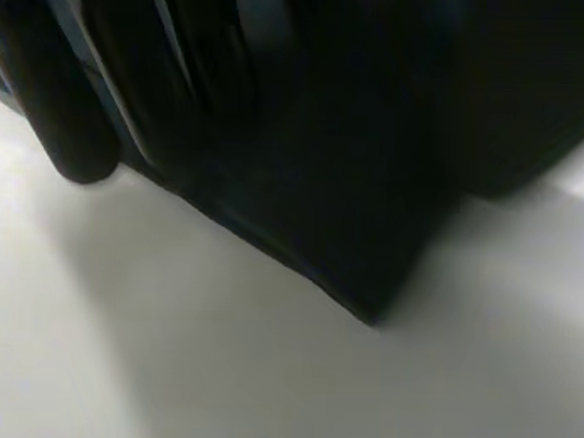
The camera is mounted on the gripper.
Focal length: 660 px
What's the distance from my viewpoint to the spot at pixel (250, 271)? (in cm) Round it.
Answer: 14 cm
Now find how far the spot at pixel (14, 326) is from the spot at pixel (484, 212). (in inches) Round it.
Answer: 4 in
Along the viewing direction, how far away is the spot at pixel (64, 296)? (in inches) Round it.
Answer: 6 in
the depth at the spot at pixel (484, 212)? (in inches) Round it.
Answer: 5 in
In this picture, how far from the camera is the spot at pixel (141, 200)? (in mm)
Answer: 168 mm
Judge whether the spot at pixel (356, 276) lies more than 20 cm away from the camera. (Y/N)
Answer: N
